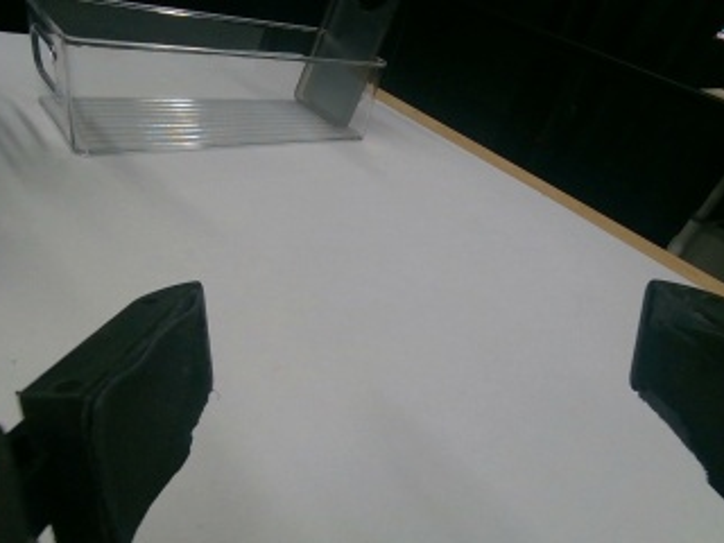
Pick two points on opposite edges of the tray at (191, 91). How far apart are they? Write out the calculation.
True size ≈ 25.1 cm
Edges: (41, 78), (374, 78)
Size in the image = 374 − 41 = 333 px
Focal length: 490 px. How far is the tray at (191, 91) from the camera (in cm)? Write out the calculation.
Distance = focal length × true size / size in the image = 490 × 25.1 / 333 = 36.9 cm
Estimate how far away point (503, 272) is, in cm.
34.5
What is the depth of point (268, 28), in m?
0.444
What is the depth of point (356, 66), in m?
0.424
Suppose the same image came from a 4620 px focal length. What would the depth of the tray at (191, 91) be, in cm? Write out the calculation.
Distance = focal length × true size / size in the image = 4620 × 25.1 / 333 = 348.2 cm
